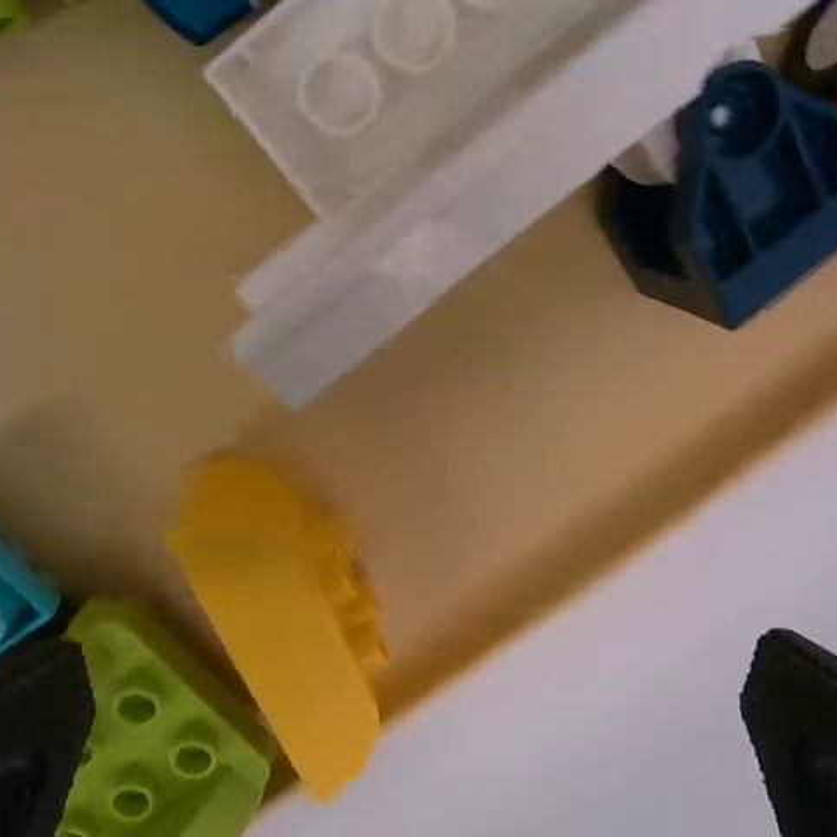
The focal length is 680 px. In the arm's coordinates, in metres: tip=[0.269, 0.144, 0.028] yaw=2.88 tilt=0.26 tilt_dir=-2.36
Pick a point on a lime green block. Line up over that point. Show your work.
Lime green block: at (176, 759)
Going straight down, the gripper lands at: (384, 521)
Error right in the image ~ -0.045 m
Error up in the image ~ -0.043 m
Image right, in the arm's axes = (cos(yaw), sin(yaw)) = (cos(2.88), sin(2.88)) = (-0.966, 0.259)
Image up, in the arm's axes = (-sin(yaw), cos(yaw)) = (-0.259, -0.966)
Move = error right * image right + error up * image up = -0.045 * (-0.966, 0.259) + (-0.043) * (-0.259, -0.966) = (0.055, 0.030) m
Goal = tip + move = (0.269, 0.144) + (0.055, 0.030) = (0.324, 0.174) m
Distance to move = sqrt(0.055**2 + 0.030**2) = 0.063 m
Already lined up (within 0.02 m)? 0.063 >= 0.02, so no
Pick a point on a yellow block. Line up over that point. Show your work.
Yellow block: at (265, 557)
Going straight down, the gripper lands at: (384, 521)
Error right in the image ~ -0.023 m
Error up in the image ~ 0.006 m (measured in the arm's xy plane; from this camera angle, the point appears below the landing spot)
Image right, in the arm's axes = (cos(yaw), sin(yaw)) = (cos(2.88), sin(2.88)) = (-0.966, 0.259)
Image up, in the arm's axes = (-sin(yaw), cos(yaw)) = (-0.259, -0.966)
Move = error right * image right + error up * image up = -0.023 * (-0.966, 0.259) + 0.006 * (-0.259, -0.966) = (0.021, -0.012) m
Goal = tip + move = (0.269, 0.144) + (0.021, -0.012) = (0.290, 0.132) m
Distance to move = sqrt(0.021**2 + (-0.012)**2) = 0.024 m
Already lined up (within 0.02 m)? 0.024 >= 0.02, so no
